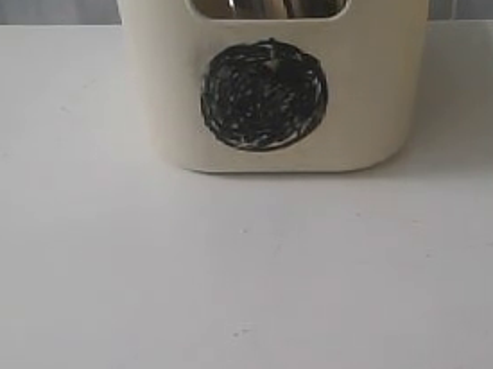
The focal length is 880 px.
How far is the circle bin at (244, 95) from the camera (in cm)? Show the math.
Actual size ≈ 15.6 cm
Opposite edges: (126, 37), (423, 37)
Apparent size = 423 - 126 = 297 px
Distance = focal length × actual size / apparent size = 880 × 15.6 / 297 = 46.2 cm
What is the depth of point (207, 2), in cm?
43.9
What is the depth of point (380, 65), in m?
0.46
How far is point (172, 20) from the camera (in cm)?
43.6
